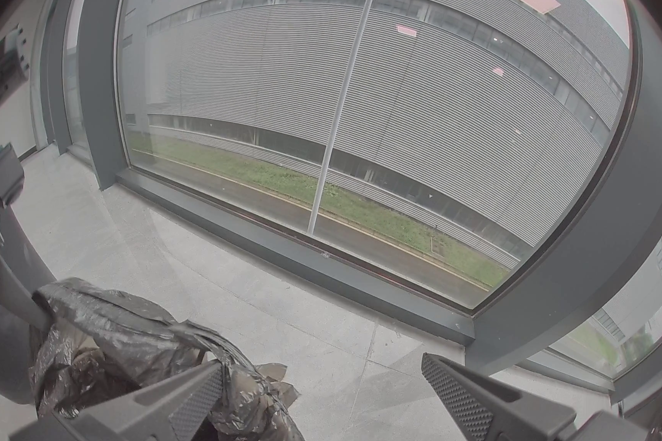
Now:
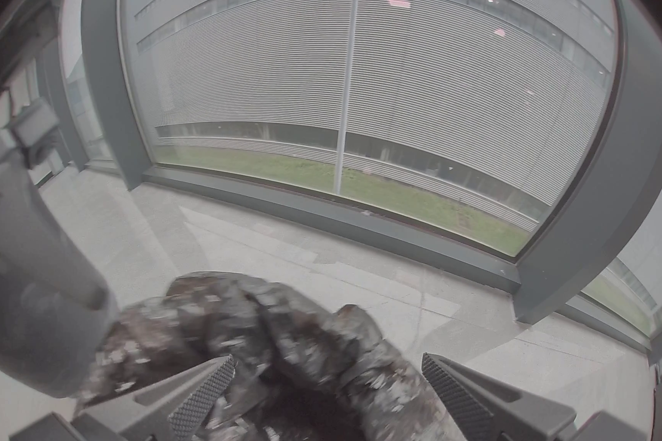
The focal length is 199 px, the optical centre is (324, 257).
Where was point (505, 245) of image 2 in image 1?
[464, 296]
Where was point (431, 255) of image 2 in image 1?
[384, 305]
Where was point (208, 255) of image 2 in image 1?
[163, 279]
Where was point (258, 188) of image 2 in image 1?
[223, 213]
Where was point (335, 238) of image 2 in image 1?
[291, 278]
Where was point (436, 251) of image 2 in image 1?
[390, 302]
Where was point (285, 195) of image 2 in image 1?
[248, 226]
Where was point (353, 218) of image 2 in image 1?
[311, 260]
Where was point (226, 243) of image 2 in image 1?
[183, 269]
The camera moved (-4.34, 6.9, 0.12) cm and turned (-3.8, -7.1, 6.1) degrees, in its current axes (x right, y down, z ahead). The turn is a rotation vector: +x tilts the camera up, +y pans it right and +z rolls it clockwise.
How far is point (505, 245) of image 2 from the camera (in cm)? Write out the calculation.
Same point in image 1: (464, 296)
Lens distortion: too large to triangulate
Depth by eye ~ 40.9 cm
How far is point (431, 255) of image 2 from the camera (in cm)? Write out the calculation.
Same point in image 1: (384, 305)
Lens distortion: too large to triangulate
Depth by eye ~ 43.3 cm
